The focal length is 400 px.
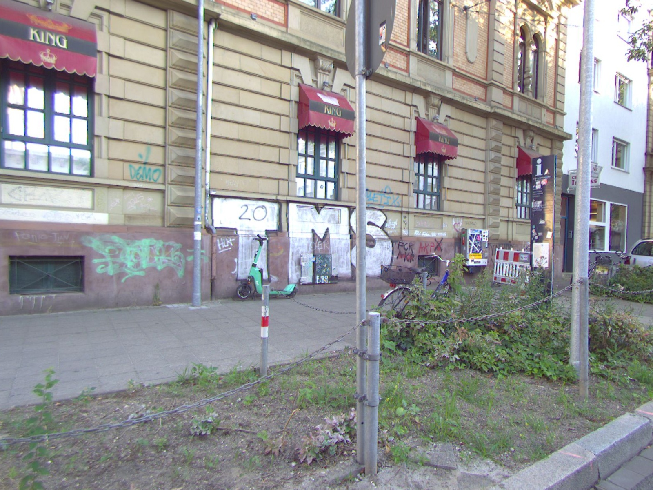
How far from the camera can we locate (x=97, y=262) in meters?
6.56

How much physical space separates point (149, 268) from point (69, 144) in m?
2.20

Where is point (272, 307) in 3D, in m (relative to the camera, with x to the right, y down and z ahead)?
(-0.90, 1.01, 6.78)

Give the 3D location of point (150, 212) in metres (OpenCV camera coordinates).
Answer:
(-3.01, -0.54, 7.09)

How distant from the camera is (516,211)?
1340 centimetres

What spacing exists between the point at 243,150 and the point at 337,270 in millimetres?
3222

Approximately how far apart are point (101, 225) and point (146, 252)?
2.53 ft

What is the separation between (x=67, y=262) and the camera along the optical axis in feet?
21.4

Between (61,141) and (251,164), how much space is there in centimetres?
306

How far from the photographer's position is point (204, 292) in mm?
7443

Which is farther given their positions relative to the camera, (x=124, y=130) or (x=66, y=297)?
(x=124, y=130)

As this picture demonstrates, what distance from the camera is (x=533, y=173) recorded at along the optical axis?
6.82 metres

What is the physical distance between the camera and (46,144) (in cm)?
643

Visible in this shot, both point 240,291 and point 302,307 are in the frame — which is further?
point 240,291

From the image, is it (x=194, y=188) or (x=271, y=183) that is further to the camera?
(x=271, y=183)

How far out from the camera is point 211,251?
7.55m

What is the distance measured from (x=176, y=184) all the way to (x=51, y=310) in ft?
8.62

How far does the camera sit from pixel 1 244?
594 cm

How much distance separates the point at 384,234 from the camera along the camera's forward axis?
32.6 ft

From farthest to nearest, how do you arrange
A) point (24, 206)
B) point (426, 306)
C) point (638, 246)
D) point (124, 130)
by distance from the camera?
point (638, 246) → point (124, 130) → point (24, 206) → point (426, 306)

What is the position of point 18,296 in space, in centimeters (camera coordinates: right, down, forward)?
(-440, 70, 603)

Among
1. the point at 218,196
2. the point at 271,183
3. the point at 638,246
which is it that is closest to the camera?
the point at 218,196

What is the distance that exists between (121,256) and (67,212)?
38.2 inches
